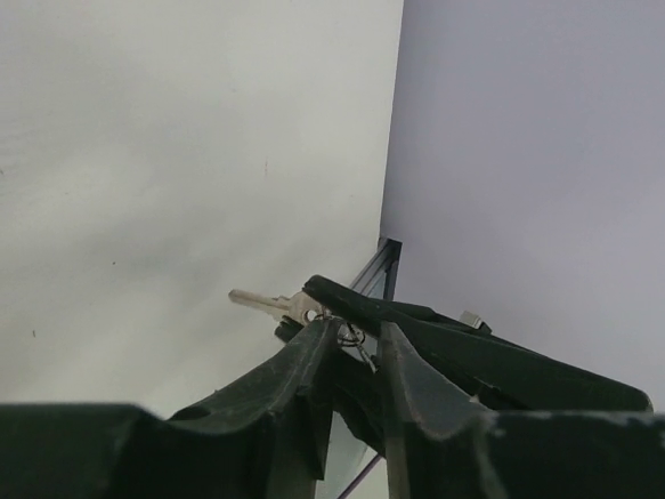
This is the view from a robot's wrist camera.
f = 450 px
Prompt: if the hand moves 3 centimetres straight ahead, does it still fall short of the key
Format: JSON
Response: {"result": false}

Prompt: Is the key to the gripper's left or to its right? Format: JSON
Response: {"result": "left"}

